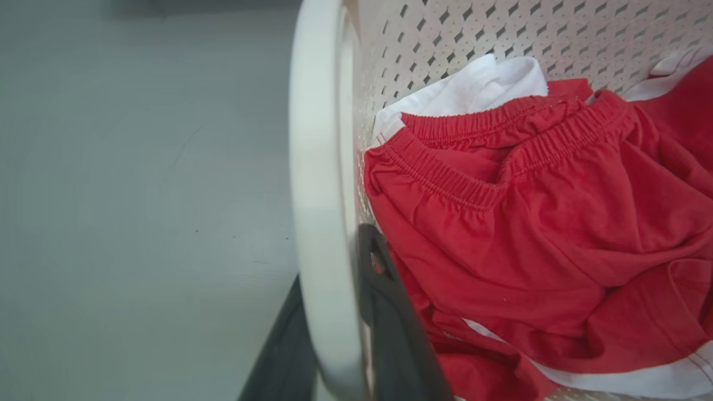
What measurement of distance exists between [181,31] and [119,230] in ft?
0.561

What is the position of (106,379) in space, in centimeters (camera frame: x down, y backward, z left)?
(12.6, -19.6, 17.8)

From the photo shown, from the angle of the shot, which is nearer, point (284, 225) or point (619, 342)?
point (619, 342)

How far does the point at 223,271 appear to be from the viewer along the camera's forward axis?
220mm

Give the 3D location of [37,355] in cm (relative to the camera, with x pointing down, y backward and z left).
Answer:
(11.2, -19.6, 23.2)

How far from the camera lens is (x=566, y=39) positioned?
0.189 m

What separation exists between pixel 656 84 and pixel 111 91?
40.0 cm

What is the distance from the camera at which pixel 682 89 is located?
0.192 meters

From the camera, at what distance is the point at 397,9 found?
14.6 cm

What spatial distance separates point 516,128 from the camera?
178 millimetres

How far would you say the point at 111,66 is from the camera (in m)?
0.248

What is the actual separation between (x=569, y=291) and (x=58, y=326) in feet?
1.124

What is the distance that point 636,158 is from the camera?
173 mm

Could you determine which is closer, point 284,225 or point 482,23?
point 482,23

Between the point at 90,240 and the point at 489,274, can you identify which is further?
the point at 90,240

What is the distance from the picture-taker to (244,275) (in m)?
0.219

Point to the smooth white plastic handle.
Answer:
(320, 170)
